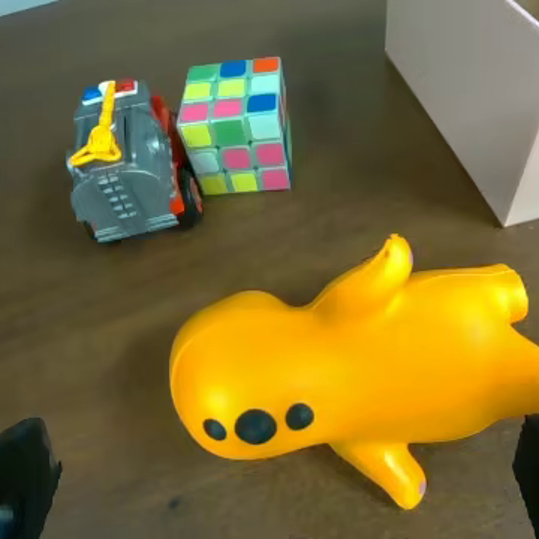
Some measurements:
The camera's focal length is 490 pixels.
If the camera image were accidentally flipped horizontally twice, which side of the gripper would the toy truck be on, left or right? left
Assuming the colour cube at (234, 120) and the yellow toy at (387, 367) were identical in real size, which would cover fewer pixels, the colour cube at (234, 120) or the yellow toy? the colour cube
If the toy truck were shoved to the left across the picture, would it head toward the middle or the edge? the edge
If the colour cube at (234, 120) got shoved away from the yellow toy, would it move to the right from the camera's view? no
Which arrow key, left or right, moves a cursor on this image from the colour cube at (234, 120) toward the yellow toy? right
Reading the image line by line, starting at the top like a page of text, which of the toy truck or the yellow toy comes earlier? the toy truck
